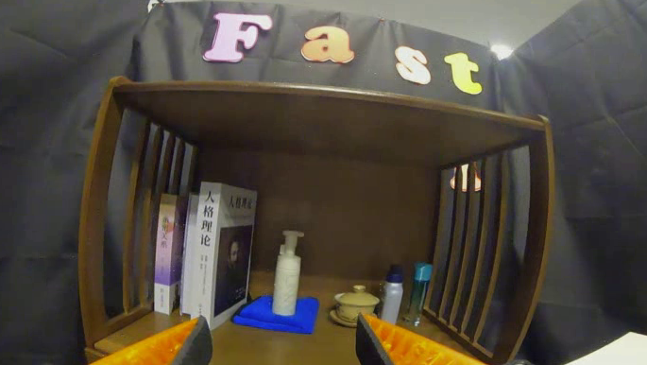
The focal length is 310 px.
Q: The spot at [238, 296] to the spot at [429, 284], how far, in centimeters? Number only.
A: 38.0
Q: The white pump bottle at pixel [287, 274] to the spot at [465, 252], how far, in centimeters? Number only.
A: 31.5
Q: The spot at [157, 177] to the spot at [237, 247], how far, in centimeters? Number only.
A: 18.9
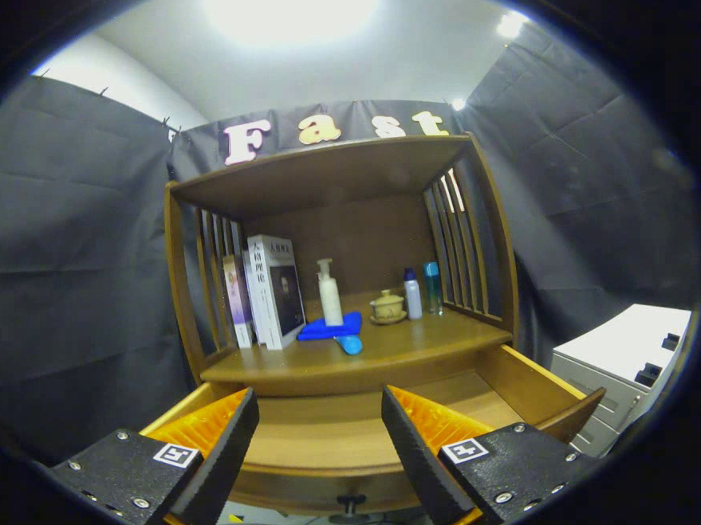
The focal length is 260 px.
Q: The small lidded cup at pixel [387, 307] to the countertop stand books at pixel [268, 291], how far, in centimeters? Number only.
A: 26.6
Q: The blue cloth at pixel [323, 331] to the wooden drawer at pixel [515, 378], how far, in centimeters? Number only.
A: 40.4
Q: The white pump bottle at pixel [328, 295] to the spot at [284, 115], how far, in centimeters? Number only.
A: 135.8
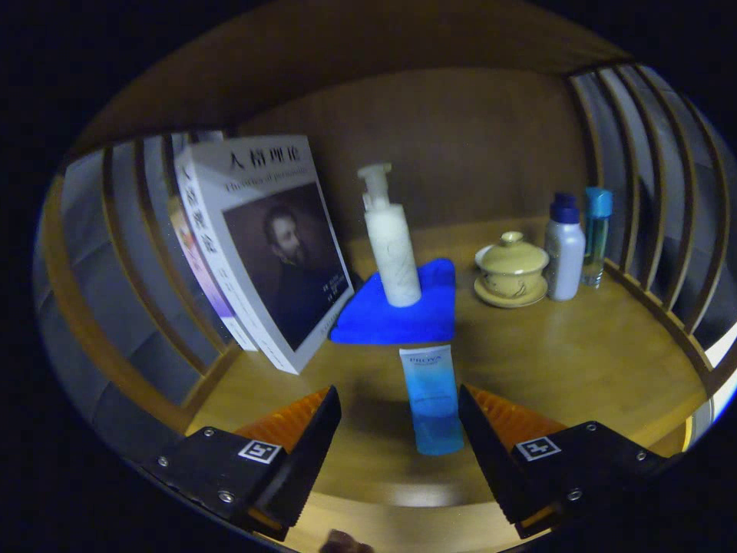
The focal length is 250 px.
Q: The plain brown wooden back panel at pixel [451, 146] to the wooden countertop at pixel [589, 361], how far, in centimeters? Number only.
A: 32.3
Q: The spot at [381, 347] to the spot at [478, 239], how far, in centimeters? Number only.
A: 22.6
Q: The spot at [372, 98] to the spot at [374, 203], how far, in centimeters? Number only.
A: 18.9
